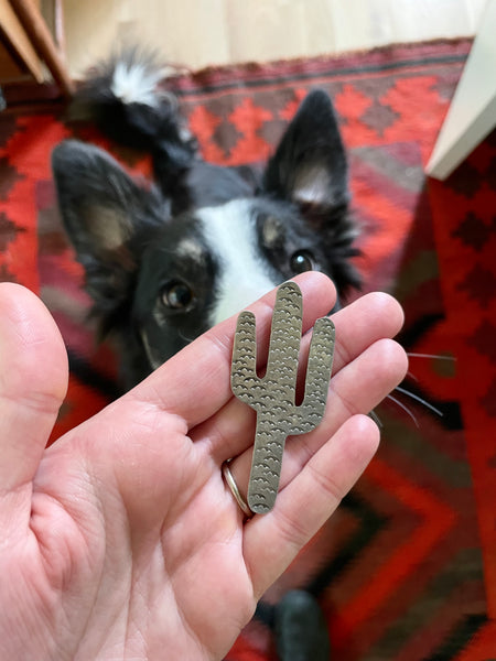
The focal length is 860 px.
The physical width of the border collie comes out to 8.3 inches.
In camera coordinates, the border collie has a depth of 24.0 inches.
